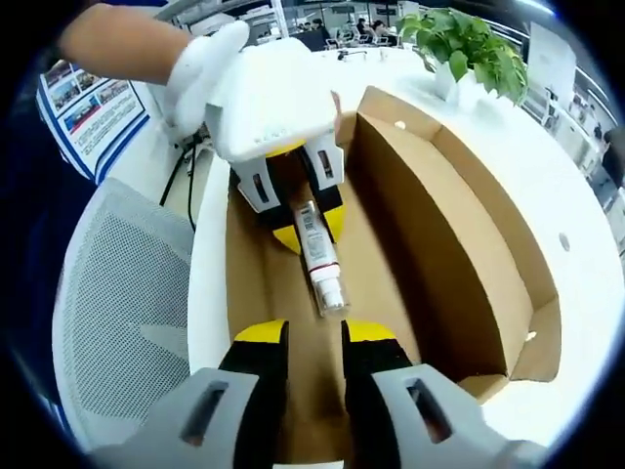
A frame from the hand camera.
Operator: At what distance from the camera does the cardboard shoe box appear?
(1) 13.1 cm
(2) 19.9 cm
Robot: (1) 13.1 cm
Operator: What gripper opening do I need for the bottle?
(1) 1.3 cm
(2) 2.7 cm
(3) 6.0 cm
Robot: (2) 2.7 cm
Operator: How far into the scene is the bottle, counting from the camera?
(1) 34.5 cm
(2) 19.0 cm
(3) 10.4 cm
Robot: (2) 19.0 cm
